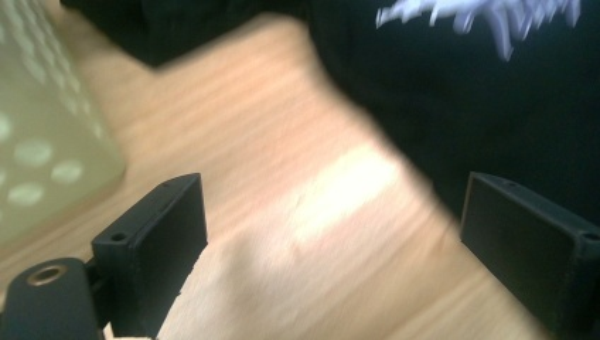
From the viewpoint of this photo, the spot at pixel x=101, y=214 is 5.2 inches away.
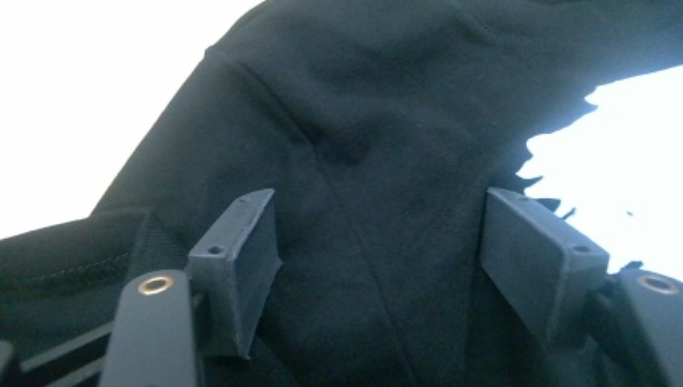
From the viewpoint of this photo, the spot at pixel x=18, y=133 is 5.6 inches away.
